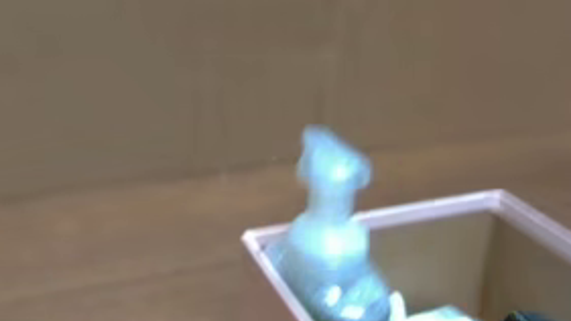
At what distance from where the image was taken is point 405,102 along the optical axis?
773 millimetres

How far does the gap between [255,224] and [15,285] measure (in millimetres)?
217

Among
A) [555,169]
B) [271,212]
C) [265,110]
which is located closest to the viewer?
[271,212]

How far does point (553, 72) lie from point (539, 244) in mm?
472

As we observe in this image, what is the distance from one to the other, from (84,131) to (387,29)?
13.28 inches

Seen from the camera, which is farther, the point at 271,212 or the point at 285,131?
the point at 285,131

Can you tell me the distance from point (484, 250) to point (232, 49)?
0.989 feet

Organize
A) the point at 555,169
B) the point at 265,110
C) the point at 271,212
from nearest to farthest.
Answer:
1. the point at 271,212
2. the point at 265,110
3. the point at 555,169

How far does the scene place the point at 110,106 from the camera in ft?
2.02

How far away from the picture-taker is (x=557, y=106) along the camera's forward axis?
880 millimetres

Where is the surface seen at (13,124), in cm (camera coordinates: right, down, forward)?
(-25.2, -3.2, 58.1)

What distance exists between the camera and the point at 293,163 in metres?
0.73

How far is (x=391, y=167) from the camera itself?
29.06 inches

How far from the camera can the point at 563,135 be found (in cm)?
84.5

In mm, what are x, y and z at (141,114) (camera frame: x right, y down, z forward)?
(-142, -45, 635)

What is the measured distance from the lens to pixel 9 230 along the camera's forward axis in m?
0.57

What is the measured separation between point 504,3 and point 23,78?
21.05 inches

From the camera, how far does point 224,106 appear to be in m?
0.67

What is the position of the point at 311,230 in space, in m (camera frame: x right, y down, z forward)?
(0.012, 0.036, 0.352)

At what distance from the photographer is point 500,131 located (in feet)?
2.78

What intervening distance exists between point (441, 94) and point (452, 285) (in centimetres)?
34.7
